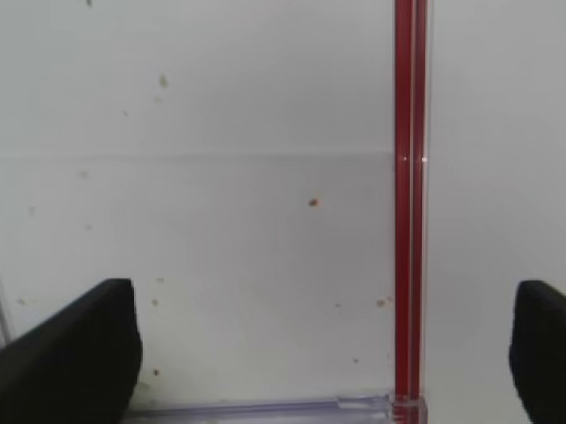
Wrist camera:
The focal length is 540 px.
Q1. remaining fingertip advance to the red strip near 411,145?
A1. 8.6 centimeters ahead.

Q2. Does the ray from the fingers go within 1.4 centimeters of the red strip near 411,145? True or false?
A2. false

